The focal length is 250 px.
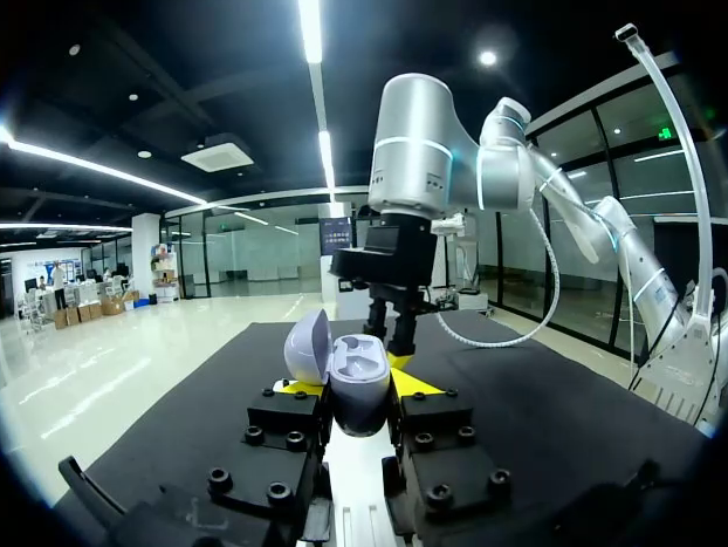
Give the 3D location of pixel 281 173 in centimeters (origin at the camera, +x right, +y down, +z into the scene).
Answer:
(-149.7, -180.6, 404.5)

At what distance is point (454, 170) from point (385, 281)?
168 mm

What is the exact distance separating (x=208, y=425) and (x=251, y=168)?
427.6 cm

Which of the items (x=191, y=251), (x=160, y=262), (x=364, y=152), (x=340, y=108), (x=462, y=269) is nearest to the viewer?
(x=340, y=108)

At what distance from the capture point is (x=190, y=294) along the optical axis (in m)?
4.566

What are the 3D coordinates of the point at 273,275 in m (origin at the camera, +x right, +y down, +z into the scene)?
(-1.812, 0.042, 4.703)

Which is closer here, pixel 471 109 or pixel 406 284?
pixel 406 284

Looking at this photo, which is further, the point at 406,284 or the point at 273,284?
the point at 273,284

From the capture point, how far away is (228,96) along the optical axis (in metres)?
1.771

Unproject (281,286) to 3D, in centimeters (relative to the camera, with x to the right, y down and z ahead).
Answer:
(-163.0, 25.0, 468.7)

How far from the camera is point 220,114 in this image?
2023 mm

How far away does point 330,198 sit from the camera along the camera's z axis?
475.4 centimetres

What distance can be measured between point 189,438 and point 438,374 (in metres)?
0.368

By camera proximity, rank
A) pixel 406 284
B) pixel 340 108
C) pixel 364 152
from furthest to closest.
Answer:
1. pixel 364 152
2. pixel 340 108
3. pixel 406 284

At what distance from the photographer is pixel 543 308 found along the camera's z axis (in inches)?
94.10

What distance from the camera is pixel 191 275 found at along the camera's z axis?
15.038ft

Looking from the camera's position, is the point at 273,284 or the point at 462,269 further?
the point at 273,284

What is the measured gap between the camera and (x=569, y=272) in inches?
78.45

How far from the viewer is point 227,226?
466.3 centimetres

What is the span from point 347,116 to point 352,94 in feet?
1.447

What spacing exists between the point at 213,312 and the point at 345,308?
2.586 m

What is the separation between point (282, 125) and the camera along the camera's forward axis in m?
2.583

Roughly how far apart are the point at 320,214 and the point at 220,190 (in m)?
2.214
